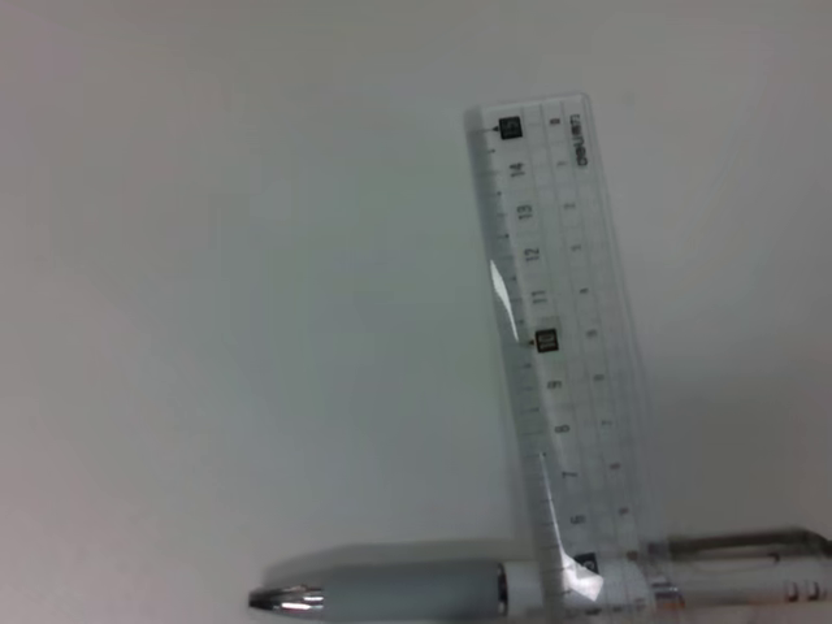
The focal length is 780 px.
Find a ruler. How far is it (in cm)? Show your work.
Pixel: (570, 354)
Endpoints: (505, 374), (636, 352)
Apparent size = √((636 - 505)² + (374 - 352)²) = 133 px
Actual size ≈ 3.2 cm
Distance from the camera = focal length · actual size / apparent size = 780 · 3.2 / 133 = 18.8 cm
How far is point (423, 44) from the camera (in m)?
0.183
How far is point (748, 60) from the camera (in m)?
0.190
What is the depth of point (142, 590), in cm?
17.7
